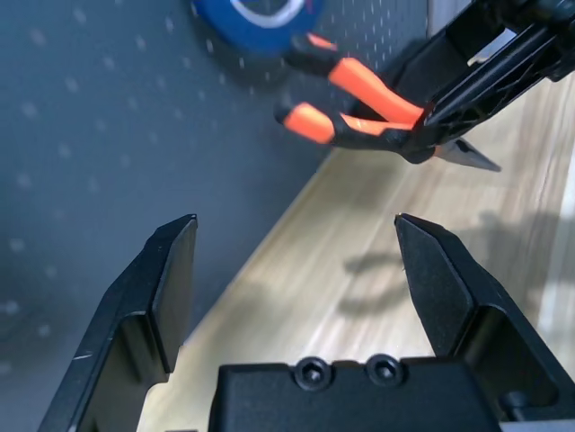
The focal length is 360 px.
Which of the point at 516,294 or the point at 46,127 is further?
the point at 516,294

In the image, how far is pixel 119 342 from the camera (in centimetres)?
7.6

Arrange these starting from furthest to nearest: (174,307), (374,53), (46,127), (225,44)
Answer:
(374,53)
(225,44)
(46,127)
(174,307)

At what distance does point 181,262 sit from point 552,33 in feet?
0.661

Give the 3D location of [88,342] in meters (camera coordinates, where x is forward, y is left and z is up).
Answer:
(0.072, 0.041, -0.026)

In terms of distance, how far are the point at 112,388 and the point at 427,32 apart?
0.639m

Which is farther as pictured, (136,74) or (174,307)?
(136,74)

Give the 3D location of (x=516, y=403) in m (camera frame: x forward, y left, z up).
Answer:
(0.064, -0.042, -0.034)

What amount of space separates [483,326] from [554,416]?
0.94 inches

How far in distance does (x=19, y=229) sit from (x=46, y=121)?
0.182ft

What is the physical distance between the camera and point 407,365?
6.1cm

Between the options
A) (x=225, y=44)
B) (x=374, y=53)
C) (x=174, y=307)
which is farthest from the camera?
(x=374, y=53)

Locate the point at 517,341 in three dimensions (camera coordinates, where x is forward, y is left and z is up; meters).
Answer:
(0.074, -0.049, -0.026)

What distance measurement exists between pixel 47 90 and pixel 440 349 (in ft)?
0.662

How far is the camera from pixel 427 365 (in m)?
0.061

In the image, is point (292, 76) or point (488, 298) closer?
point (488, 298)

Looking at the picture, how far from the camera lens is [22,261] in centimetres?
18.0

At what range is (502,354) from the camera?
7.8cm

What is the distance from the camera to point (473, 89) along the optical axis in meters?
0.182

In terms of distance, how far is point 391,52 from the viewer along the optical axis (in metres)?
0.470

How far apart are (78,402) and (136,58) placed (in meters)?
0.195

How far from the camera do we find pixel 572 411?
0.060 meters

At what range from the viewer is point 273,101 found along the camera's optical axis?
0.308m
